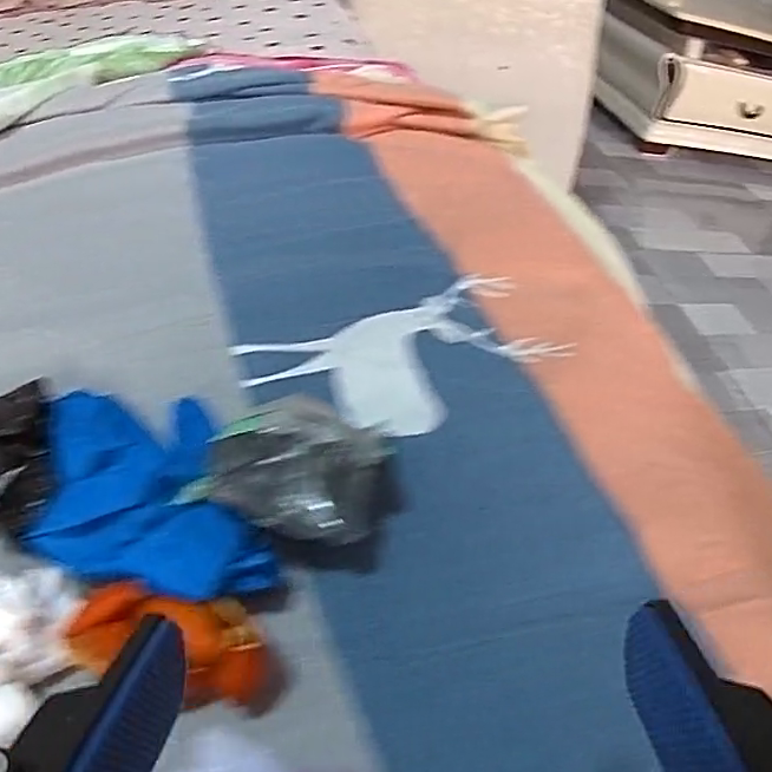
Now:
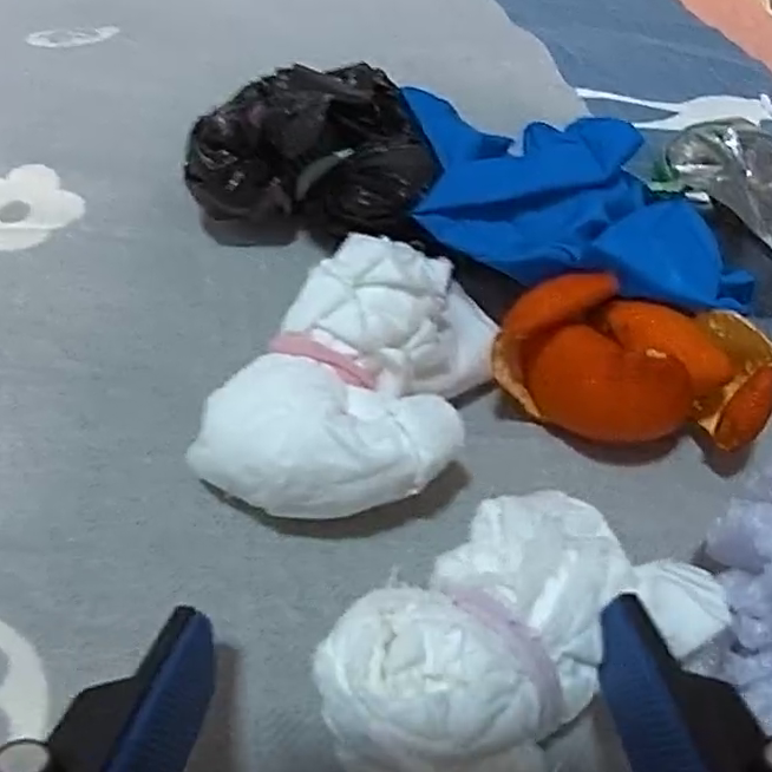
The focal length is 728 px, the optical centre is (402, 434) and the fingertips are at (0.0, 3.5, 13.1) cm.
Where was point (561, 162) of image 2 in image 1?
[112, 492]
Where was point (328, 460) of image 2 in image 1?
out of view
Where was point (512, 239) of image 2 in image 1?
[87, 552]
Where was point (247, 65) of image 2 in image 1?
out of view
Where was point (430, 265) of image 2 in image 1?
[38, 579]
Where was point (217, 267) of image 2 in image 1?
out of view
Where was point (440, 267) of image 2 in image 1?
[51, 575]
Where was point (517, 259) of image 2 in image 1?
[90, 568]
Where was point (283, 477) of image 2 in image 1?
out of view
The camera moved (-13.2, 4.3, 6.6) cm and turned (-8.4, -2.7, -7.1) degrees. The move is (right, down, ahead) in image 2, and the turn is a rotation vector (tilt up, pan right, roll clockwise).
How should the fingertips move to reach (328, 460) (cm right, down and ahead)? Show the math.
Same point in image 1: out of view, so can't triangulate
Estimated depth ≈ 14.2 cm
Right of the camera = (x - centre x) × depth / focal length = (328 - 402) × 14.2 / 728 = -1.4 cm
Down from the camera = (y - centre y) × depth / focal length = (460 - 434) × 14.2 / 728 = 0.5 cm
From the fingertips = (right, down, depth) - fingertips = (-1.4, 0.5, 14.2) - (0.0, 3.5, 13.1) = (-1.4, -3.0, 1.1) cm
Between the fingers? no
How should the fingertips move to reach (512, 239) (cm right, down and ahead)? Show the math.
Same point in image 1: (87, 552)
Lens distortion: too large to triangulate
Estimated depth ≈ 18.3 cm
Right of the camera ≈ 2.9 cm
Down from the camera ≈ -5.1 cm
From the fingertips = (right, down, depth) - fingertips = (2.9, -5.1, 18.3) - (0.0, 3.5, 13.1) = (2.9, -8.6, 5.2) cm
Between the fingers? no
